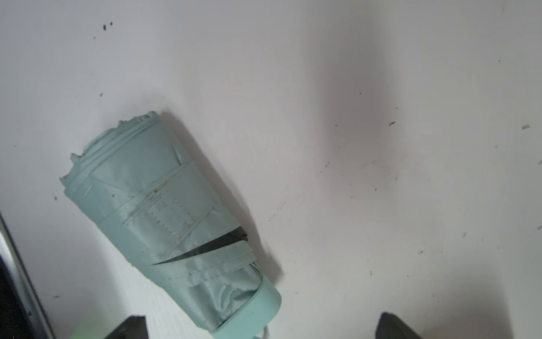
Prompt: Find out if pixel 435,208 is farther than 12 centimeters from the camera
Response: Yes.

